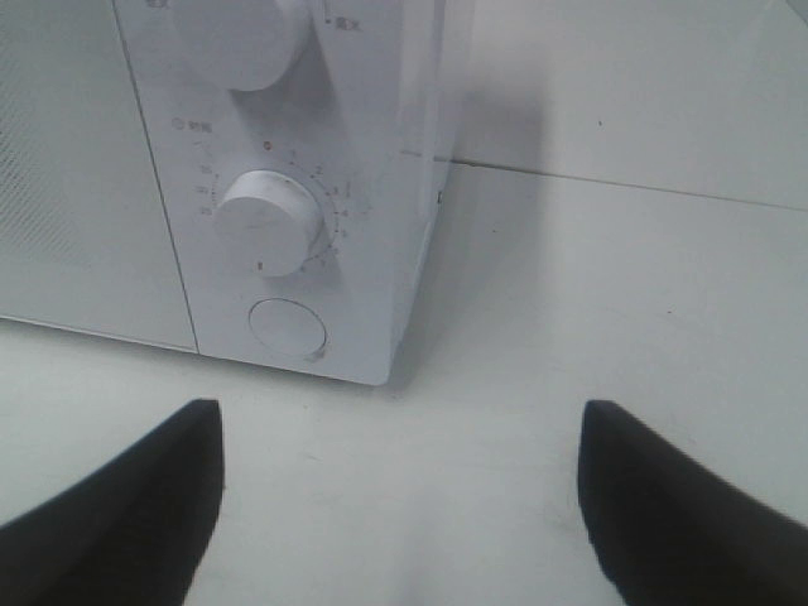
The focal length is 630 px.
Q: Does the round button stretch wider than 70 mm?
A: no
